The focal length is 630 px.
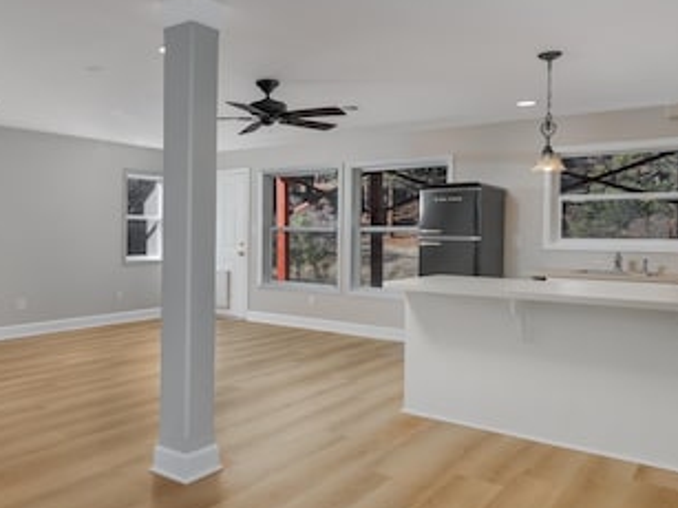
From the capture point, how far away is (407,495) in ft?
10.1

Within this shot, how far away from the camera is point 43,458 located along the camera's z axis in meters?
3.18

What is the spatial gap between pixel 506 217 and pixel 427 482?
393cm

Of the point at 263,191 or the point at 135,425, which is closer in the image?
the point at 135,425

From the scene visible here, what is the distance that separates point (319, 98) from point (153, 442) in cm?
332

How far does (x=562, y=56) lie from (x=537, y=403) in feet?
7.36

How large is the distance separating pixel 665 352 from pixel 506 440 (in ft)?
3.27

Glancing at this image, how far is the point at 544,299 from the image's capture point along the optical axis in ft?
12.4

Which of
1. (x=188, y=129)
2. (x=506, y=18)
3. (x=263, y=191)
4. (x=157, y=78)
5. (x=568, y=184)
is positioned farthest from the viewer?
(x=263, y=191)

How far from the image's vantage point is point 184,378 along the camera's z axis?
309 centimetres

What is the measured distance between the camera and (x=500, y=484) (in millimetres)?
3303

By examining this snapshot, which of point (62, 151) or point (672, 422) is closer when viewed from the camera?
point (672, 422)

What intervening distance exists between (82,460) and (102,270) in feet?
16.1

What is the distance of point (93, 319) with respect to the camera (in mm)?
7557

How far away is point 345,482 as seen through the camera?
3.15 meters

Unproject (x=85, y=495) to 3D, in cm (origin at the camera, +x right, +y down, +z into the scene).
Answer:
(-120, 114, 277)

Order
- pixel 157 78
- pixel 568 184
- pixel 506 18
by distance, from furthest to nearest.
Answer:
pixel 568 184, pixel 157 78, pixel 506 18

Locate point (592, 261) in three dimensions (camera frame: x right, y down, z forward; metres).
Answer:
(2.27, 0.09, 6.31)

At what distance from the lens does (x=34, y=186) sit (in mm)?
6846

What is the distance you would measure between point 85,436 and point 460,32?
327cm

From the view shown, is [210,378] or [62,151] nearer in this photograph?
[210,378]

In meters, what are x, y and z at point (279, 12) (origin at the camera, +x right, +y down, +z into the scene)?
(-0.34, -1.29, 3.41)

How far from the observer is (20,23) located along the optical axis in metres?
3.36
